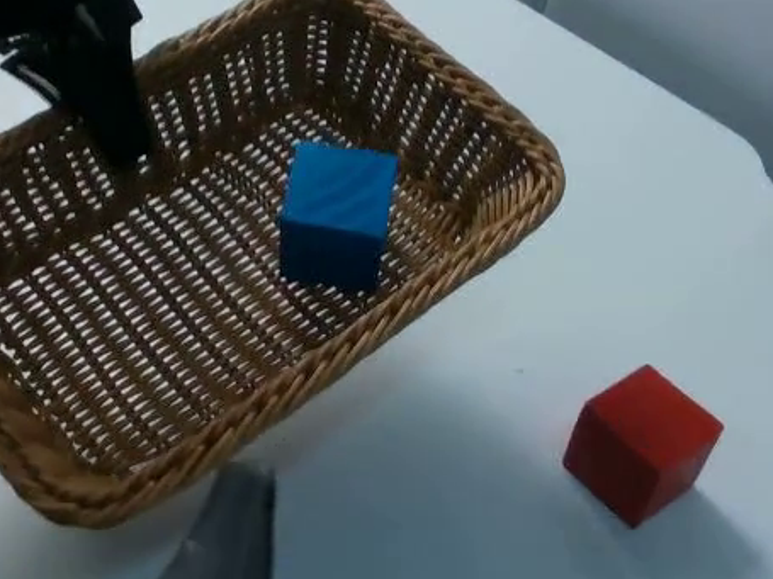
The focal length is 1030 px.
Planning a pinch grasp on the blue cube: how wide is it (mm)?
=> Approximately 47mm.
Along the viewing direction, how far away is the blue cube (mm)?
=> Approximately 454mm.
